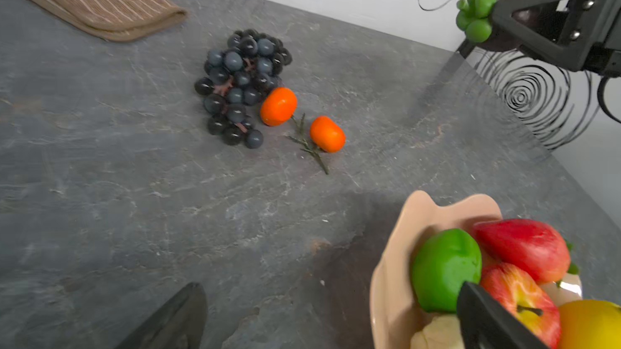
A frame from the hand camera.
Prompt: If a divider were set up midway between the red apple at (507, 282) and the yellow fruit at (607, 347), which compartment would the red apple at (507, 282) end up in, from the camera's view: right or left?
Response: left

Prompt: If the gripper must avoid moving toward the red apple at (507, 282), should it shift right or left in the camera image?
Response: left

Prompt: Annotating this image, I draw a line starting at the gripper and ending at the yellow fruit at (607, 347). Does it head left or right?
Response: right

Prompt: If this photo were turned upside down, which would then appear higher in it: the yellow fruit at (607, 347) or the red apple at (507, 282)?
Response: the yellow fruit

